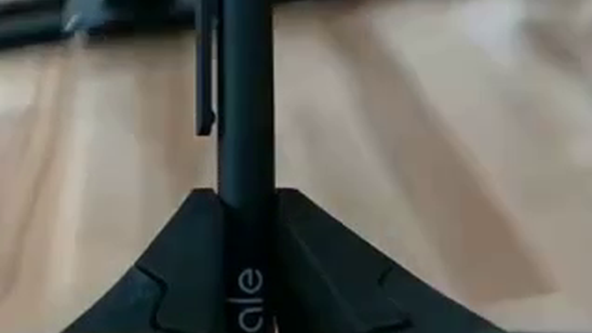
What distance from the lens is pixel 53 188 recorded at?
1.139ft

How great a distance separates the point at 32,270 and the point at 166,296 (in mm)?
269

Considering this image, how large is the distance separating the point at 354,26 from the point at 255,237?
39.2 centimetres

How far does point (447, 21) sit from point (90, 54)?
0.277 metres

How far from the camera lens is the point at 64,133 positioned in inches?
15.26

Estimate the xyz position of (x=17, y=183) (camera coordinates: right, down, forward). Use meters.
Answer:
(-0.171, 0.011, 0.353)

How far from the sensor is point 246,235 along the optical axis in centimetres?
9.8

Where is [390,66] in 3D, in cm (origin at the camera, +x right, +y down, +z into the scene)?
(6.3, -7.0, 42.6)

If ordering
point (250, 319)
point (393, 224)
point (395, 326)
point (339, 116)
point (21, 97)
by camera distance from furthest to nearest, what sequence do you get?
point (21, 97)
point (339, 116)
point (393, 224)
point (250, 319)
point (395, 326)

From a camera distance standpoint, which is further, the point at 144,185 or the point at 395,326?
the point at 144,185

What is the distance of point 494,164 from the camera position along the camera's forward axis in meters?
0.349

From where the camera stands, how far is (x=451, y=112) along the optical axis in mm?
384

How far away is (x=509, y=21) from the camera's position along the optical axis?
461 mm

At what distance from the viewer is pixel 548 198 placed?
0.330m

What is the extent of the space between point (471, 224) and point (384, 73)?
0.452ft

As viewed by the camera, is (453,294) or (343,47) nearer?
(453,294)

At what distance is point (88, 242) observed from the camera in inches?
12.41

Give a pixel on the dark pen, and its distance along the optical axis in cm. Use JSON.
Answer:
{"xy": [235, 205], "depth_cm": 10.0}
